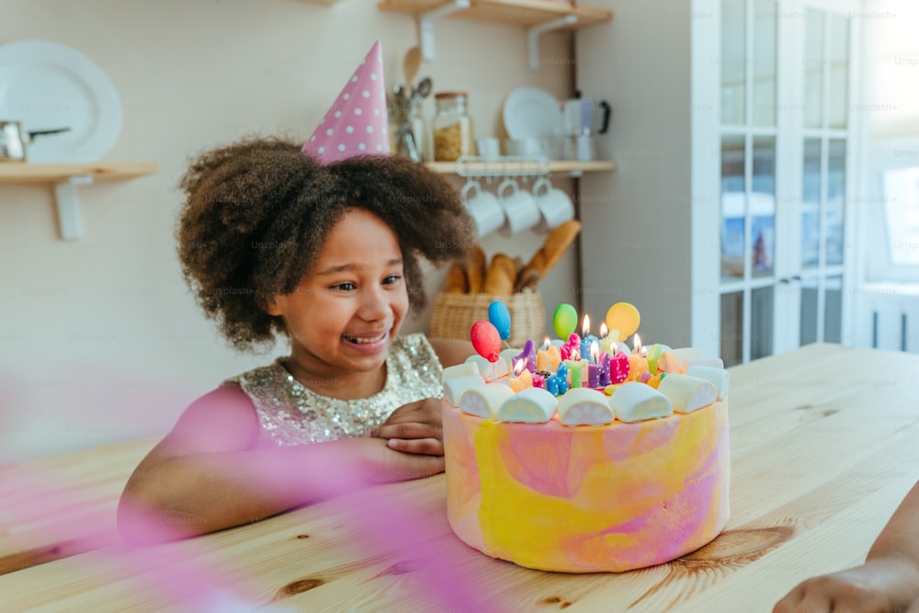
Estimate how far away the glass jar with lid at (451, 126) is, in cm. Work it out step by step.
Endpoints: (451, 91), (454, 162)
Physical size ≈ 17.6 cm
Apparent size = √((454 − 451)² + (162 − 91)²) = 71 px
Focal length ≈ 730 px
Distance = focal length × physical size / apparent size = 730 × 17.6 / 71 = 181.0 cm
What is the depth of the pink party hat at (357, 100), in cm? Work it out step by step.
Endpoints: (380, 42), (304, 152)
Physical size ≈ 17.4 cm
Apparent size = √((380 − 304)² + (152 − 42)²) = 134 px
Distance = focal length × physical size / apparent size = 730 × 17.4 / 134 = 94.8 cm
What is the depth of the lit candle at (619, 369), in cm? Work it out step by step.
Endpoints: (619, 351), (619, 383)
Physical size ≈ 2.8 cm
Apparent size = 383 − 351 = 32 px
Distance = focal length × physical size / apparent size = 730 × 2.8 / 32 = 63.9 cm
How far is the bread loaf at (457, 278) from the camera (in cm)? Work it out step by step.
Endpoints: (456, 263), (456, 293)
Physical size ≈ 7.5 cm
Apparent size = 293 − 263 = 30 px
Distance = focal length × physical size / apparent size = 730 × 7.5 / 30 = 182.5 cm
